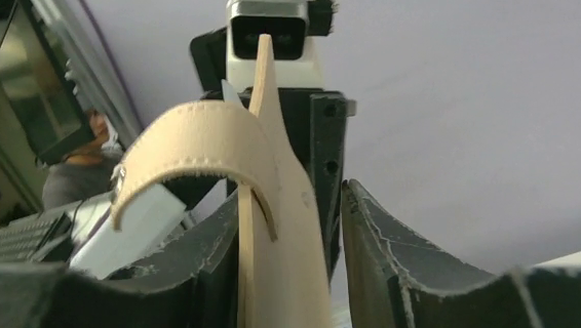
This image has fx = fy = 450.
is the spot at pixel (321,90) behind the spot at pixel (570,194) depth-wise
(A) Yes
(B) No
(B)
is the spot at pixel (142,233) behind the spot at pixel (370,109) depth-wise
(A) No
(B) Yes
(A)
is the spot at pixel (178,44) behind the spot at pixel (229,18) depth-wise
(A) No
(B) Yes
(B)
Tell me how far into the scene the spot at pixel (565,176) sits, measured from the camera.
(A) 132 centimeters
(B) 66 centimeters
(B)
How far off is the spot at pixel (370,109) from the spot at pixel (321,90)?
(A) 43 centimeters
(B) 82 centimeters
(A)
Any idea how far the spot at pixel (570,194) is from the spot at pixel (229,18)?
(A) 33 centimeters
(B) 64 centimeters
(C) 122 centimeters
(B)
